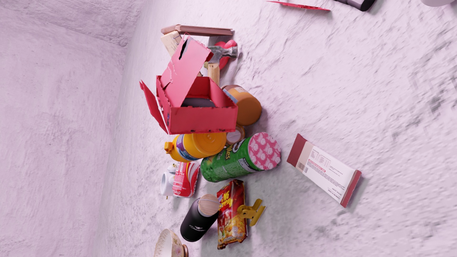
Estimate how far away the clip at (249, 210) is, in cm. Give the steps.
Opposite edges: (259, 198), (242, 218)
Actual span across the view ≈ 4.9 cm
Span in the image = √((259 − 242)² + (218 − 198)²) = 26 px
Focal length ≈ 330 px
Distance from the camera = focal length × actual span ÷ span in the image = 330 × 4.9 ÷ 26 = 62.2 cm
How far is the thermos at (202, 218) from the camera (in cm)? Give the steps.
Opposite edges: (216, 196), (183, 238)
Actual span across the view ≈ 11.7 cm
Span in the image = √((216 − 183)² + (238 − 196)²) = 53 px
Distance from the camera = focal length × actual span ÷ span in the image = 330 × 11.7 ÷ 53 = 72.8 cm
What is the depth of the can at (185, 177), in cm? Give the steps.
Opposite edges: (189, 162), (182, 197)
Actual span across the view ≈ 10.2 cm
Span in the image = √((189 − 182)² + (197 − 162)²) = 36 px
Distance from the camera = focal length × actual span ÷ span in the image = 330 × 10.2 ÷ 36 = 93.5 cm
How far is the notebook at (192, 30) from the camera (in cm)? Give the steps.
Opposite edges: (161, 28), (233, 32)
Actual span across the view ≈ 22.0 cm
Span in the image = √((233 − 161)² + (32 − 28)²) = 72 px
Distance from the camera = focal length × actual span ÷ span in the image = 330 × 22.0 ÷ 72 = 100.8 cm
